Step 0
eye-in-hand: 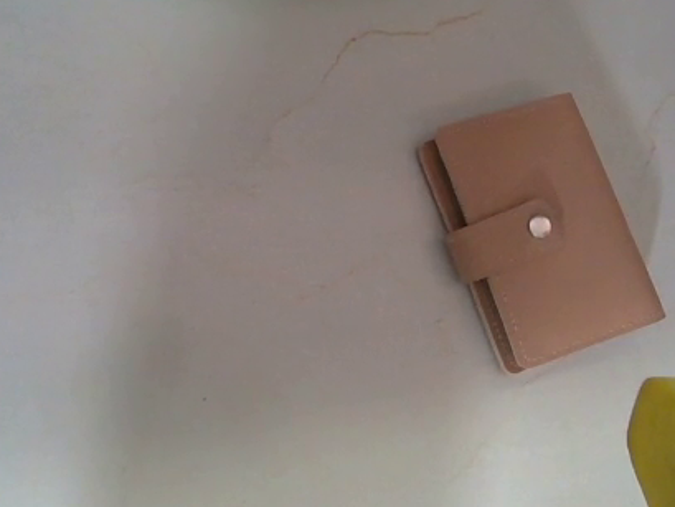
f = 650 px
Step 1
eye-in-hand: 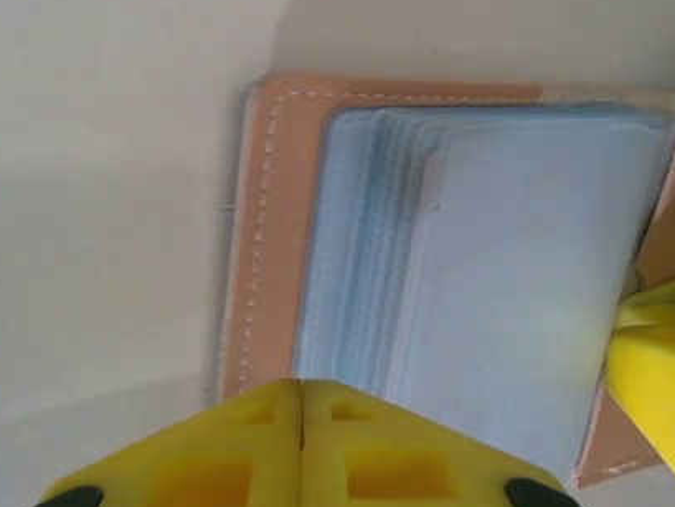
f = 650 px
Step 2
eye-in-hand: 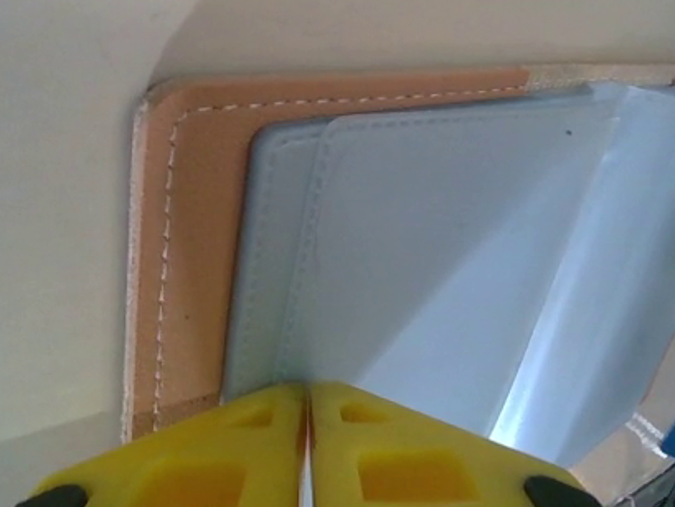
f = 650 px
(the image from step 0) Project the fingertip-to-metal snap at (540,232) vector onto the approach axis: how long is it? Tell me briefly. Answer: Approximately 158 millimetres.
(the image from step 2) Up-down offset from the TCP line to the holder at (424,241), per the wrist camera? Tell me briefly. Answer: Looks like 21 millimetres up.
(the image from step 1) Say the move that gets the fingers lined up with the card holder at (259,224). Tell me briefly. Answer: Slide 7 millimetres to the left and 19 millimetres up.
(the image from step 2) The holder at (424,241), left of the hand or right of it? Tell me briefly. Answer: Right, as far as I can tell.
